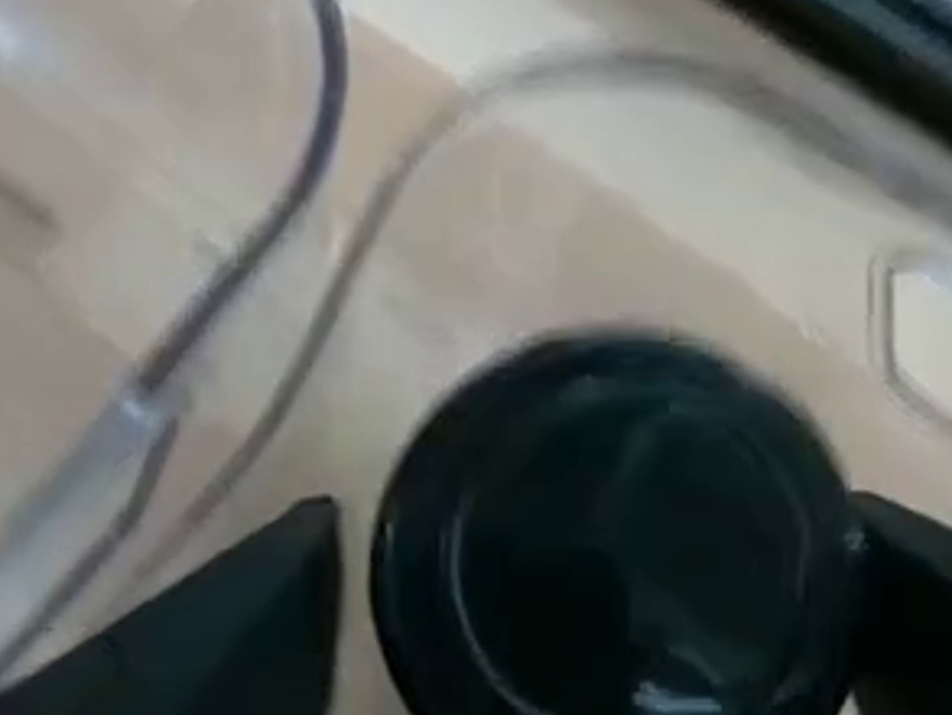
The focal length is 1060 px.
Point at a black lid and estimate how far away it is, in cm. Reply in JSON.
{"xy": [612, 593], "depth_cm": 9.1}
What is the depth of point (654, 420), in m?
0.09
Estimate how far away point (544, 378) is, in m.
0.10
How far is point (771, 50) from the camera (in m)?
0.24
